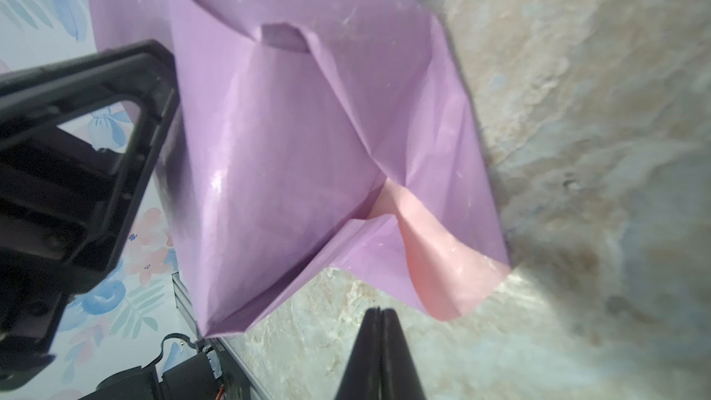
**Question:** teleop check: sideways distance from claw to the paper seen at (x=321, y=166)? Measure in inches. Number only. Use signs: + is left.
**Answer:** +0.8

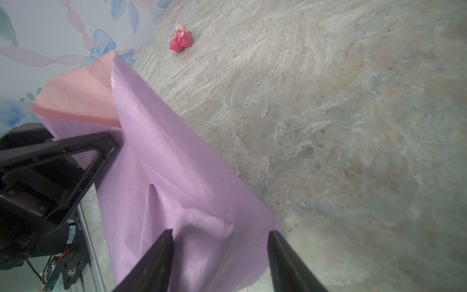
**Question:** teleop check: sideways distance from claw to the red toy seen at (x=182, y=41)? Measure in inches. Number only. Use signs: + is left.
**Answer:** +3.4

